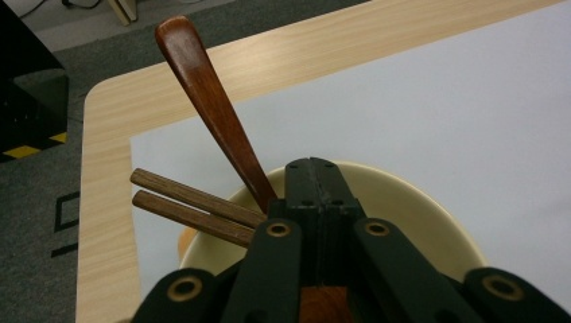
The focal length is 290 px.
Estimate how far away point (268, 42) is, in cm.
29.7
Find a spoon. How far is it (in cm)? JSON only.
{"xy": [179, 42], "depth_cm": 11.7}
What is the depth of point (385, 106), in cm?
22.4
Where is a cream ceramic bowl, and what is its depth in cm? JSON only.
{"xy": [393, 201], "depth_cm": 13.1}
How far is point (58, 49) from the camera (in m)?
1.33
